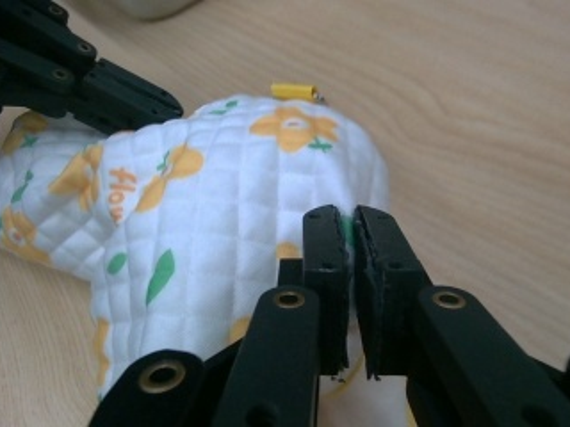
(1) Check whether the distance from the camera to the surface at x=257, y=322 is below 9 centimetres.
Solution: yes
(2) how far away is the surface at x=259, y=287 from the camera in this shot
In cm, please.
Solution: 9 centimetres
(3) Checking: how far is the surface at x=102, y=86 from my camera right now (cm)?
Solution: 17 centimetres
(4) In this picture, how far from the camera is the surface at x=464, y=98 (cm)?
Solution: 19 centimetres
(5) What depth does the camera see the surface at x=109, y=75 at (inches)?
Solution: 7 inches
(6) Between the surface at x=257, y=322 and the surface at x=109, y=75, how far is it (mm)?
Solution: 154 millimetres
